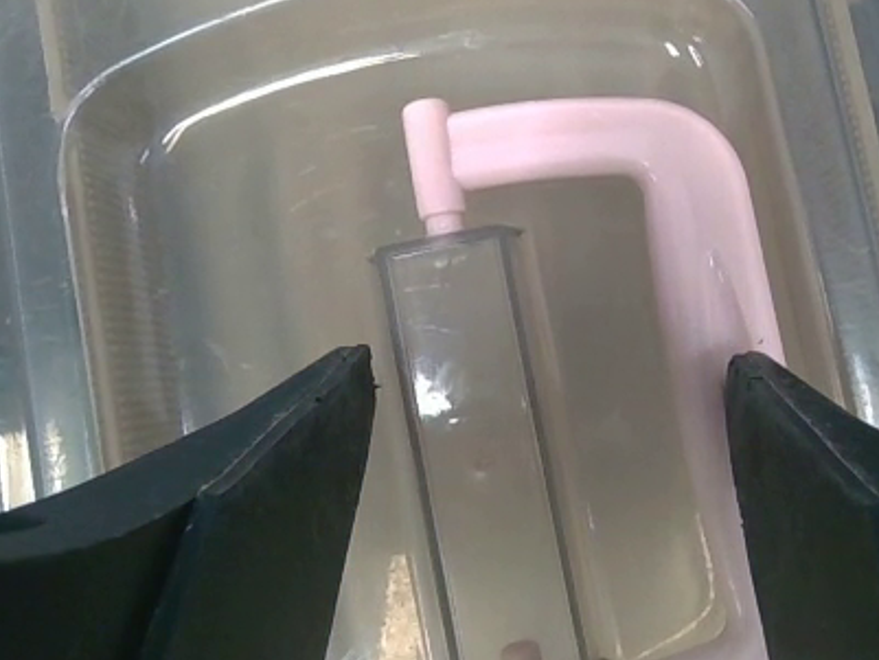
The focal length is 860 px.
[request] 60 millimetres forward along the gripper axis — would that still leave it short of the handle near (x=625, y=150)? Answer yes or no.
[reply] No.
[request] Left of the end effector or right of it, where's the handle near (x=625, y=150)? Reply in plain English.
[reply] right
